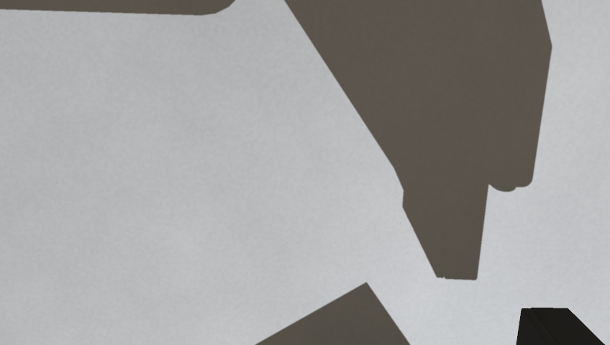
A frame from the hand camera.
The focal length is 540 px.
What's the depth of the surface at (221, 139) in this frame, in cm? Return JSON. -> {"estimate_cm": 10.1}
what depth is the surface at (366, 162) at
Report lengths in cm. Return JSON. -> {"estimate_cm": 10.1}
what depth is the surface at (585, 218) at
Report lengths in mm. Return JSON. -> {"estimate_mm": 103}
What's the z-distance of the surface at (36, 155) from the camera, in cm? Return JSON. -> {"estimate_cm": 10.3}
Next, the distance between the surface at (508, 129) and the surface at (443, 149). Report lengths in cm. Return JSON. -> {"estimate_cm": 1.2}
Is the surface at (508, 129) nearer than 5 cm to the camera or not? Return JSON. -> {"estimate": false}
